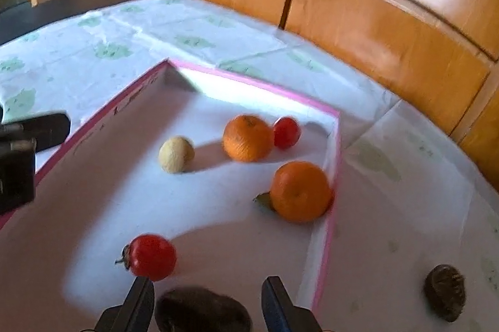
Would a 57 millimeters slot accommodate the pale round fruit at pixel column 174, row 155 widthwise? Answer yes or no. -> Yes
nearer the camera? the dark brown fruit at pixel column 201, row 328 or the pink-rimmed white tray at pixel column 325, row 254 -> The dark brown fruit
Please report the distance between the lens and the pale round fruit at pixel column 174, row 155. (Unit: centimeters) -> 19.7 centimeters
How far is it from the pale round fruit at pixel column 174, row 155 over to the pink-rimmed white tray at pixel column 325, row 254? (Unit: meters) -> 0.119 meters
